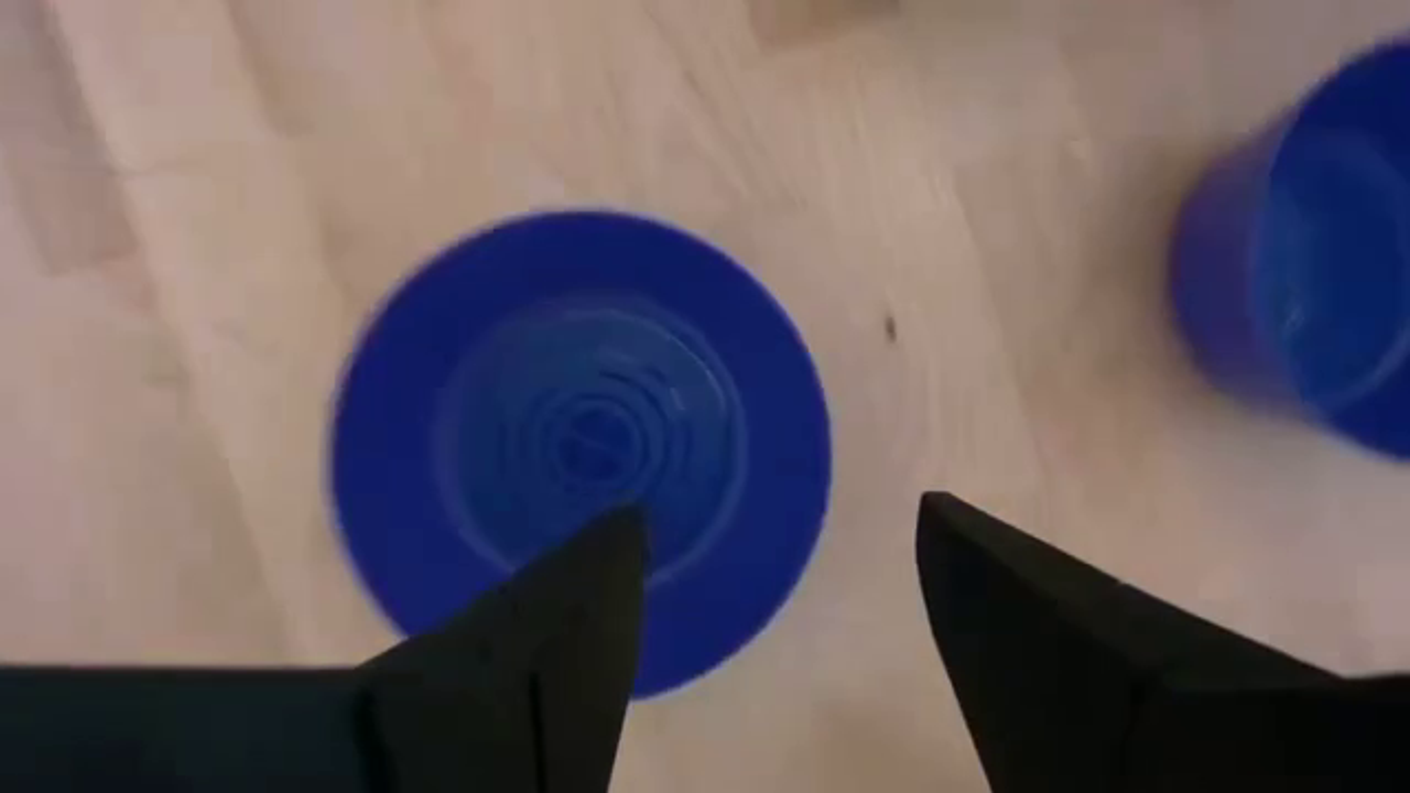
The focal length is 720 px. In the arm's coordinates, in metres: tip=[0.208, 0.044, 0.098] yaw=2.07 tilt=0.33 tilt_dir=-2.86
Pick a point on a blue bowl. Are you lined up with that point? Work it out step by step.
Blue bowl: at (1289, 263)
Going straight down, the gripper lands at: (724, 454)
Error right in the picture ≈ 0.187 m
Error up in the picture ≈ 0.060 m
Picture right, in the arm's axes = (cos(yaw), sin(yaw)) = (cos(2.07), sin(2.07)) = (-0.479, 0.878)
Picture up, in the arm's axes = (-sin(yaw), cos(yaw)) = (-0.878, -0.479)
Move = error right * picture right + error up * picture up = 0.187 * (-0.479, 0.878) + 0.060 * (-0.878, -0.479) = (-0.142, 0.135) m
Goal = tip + move = (0.208, 0.044) + (-0.142, 0.135) = (0.066, 0.179) m
Length of the move = sqrt((-0.142)^2 + 0.135^2) = 0.196 m
Lined up (within 0.02 m)? 0.196 >= 0.02, so no
